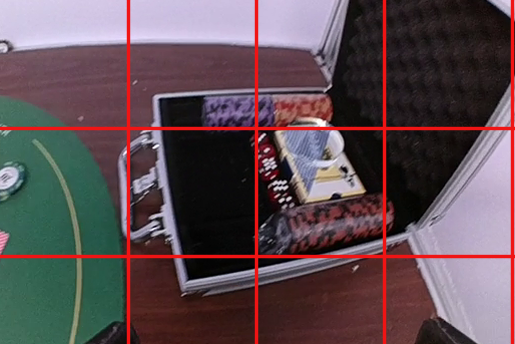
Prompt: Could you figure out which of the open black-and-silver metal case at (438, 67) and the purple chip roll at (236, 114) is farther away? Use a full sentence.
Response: Between the open black-and-silver metal case at (438, 67) and the purple chip roll at (236, 114), the object deeper in the scene is the purple chip roll.

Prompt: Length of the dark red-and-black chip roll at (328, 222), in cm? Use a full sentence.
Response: The actual length of the dark red-and-black chip roll at (328, 222) is close to 13 centimetres.

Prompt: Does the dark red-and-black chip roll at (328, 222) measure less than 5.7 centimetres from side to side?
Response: yes

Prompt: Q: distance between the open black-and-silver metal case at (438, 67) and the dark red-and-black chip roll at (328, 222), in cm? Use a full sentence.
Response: The Euclidean distance from the open black-and-silver metal case at (438, 67) to the dark red-and-black chip roll at (328, 222) measures 15 centimetres.

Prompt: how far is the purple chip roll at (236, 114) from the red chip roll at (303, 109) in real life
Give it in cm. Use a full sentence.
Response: The red chip roll at (303, 109) and the purple chip roll at (236, 114) are 7 centimetres apart.

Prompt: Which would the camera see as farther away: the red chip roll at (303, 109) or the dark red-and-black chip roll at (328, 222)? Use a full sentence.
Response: From the camera's viewpoint, the farther of the red chip roll at (303, 109) and the dark red-and-black chip roll at (328, 222) is the red chip roll.

